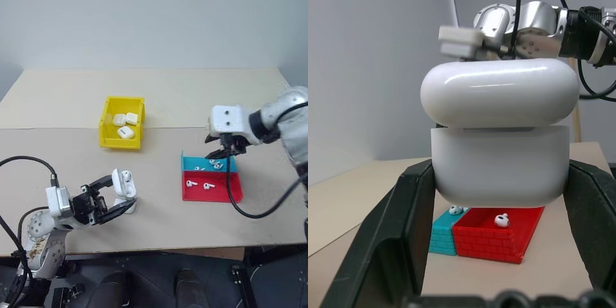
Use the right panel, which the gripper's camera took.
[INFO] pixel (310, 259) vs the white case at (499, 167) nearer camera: The white case at (499, 167).
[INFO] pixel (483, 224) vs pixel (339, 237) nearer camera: Pixel (483, 224).
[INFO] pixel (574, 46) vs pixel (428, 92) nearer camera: Pixel (428, 92).
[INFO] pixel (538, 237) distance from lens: 27.1 cm.
